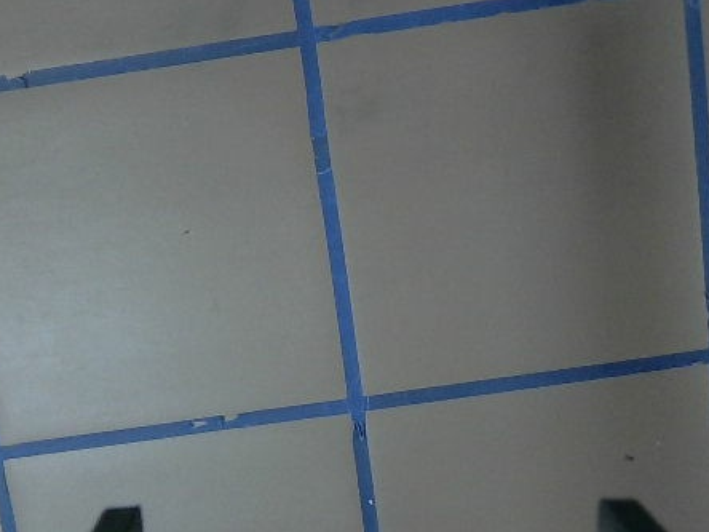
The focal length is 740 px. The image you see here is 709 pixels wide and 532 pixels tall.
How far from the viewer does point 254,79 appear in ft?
1.50

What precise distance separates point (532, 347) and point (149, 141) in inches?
11.11

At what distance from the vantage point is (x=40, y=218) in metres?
0.47

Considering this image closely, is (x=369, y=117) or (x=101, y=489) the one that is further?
(x=101, y=489)

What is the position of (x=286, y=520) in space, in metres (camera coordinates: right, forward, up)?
(-0.046, 0.506, -0.173)

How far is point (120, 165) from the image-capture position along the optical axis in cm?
46.3

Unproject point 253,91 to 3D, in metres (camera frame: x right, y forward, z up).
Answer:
(-0.064, 0.460, 0.110)

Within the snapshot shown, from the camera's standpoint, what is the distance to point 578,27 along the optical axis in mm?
463

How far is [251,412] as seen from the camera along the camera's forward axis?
493mm

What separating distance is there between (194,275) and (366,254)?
0.11 meters

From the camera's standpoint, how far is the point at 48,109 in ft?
1.49

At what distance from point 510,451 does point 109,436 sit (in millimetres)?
269

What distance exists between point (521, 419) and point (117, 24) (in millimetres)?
365

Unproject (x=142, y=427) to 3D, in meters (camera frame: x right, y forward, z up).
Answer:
(-0.142, 0.491, -0.108)

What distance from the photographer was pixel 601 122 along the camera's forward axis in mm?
473

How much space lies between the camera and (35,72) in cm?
45.2

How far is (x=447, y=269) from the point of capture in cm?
48.3

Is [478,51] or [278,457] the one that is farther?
[278,457]

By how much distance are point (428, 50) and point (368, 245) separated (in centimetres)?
12.8

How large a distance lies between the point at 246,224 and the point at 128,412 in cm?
15.0
